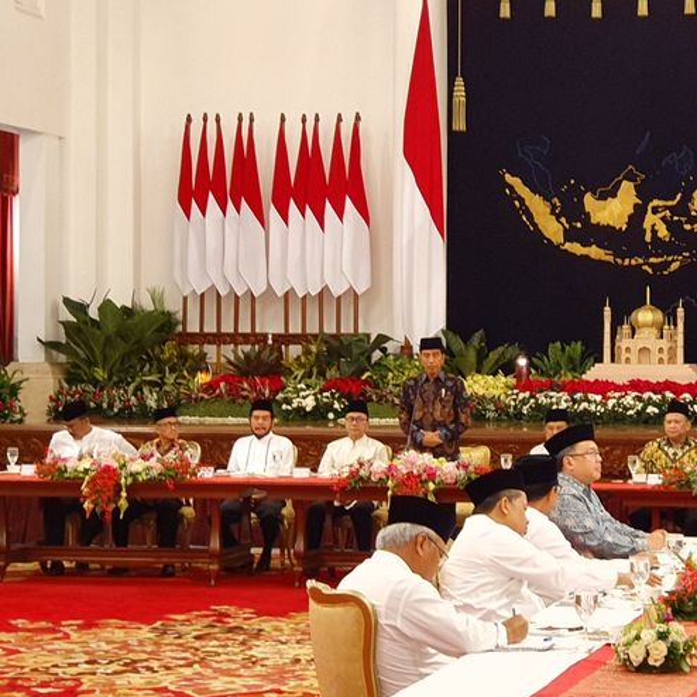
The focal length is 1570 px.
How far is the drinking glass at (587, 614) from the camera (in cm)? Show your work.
Opposite edges: (586, 591), (586, 633)
Actual span ≈ 13.2 cm
Span in pixels = 633 - 591 = 42 px
Distance from the camera = focal length × actual span / span in pixels = 1570 × 13.2 / 42 = 493.4 cm
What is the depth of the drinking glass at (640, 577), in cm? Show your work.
Opposite edges: (639, 555), (639, 595)
Actual span ≈ 14.7 cm
Span in pixels = 595 - 555 = 40 px
Distance from the camera = focal length × actual span / span in pixels = 1570 × 14.7 / 40 = 577.0 cm
